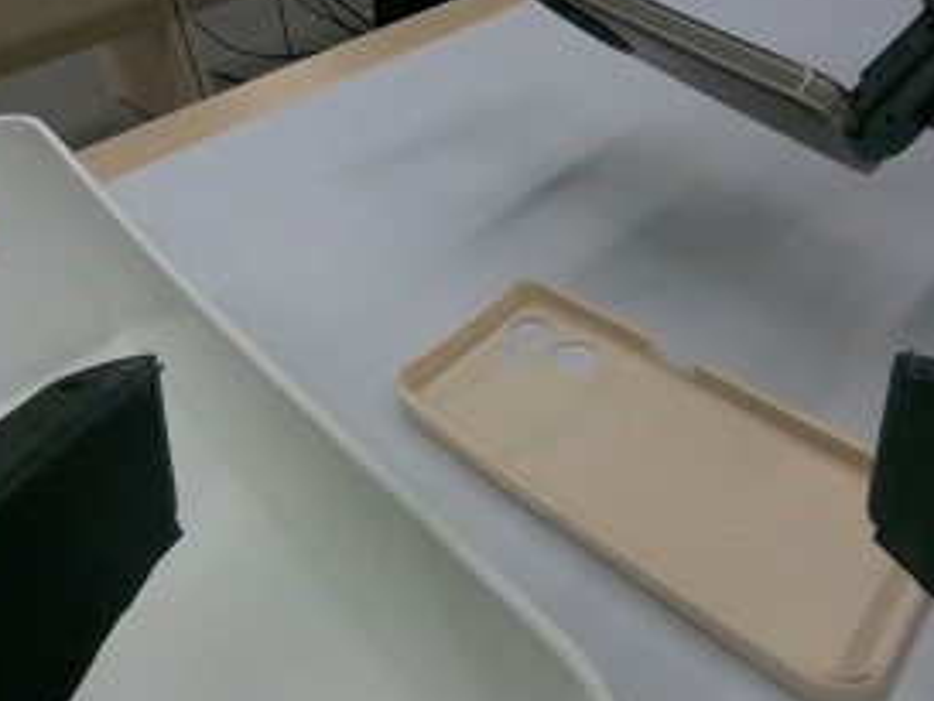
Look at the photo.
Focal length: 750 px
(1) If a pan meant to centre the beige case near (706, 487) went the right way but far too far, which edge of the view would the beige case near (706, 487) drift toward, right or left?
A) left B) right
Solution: A
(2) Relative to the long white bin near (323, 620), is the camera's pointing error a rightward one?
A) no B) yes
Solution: B
